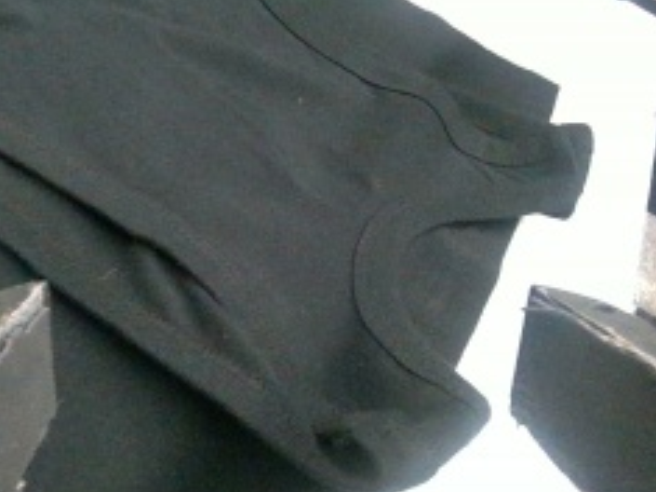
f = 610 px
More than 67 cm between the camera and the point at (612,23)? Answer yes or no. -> no
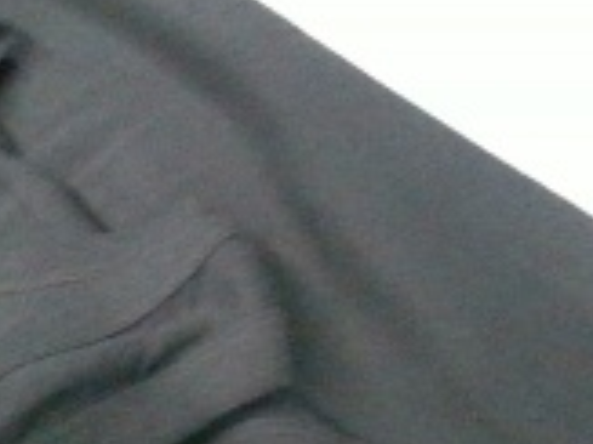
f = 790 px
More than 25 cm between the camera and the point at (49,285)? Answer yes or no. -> no
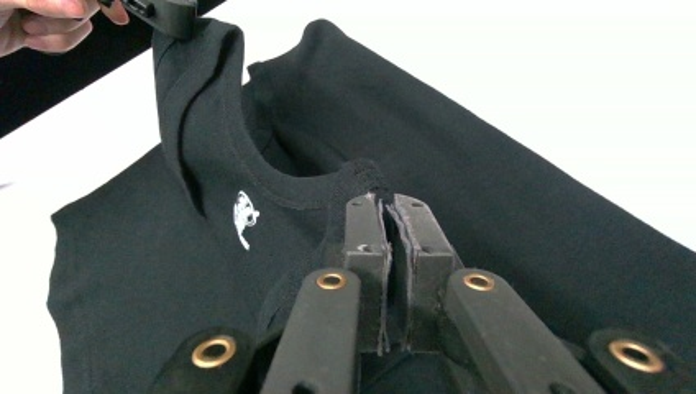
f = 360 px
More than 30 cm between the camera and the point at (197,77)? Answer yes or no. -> no
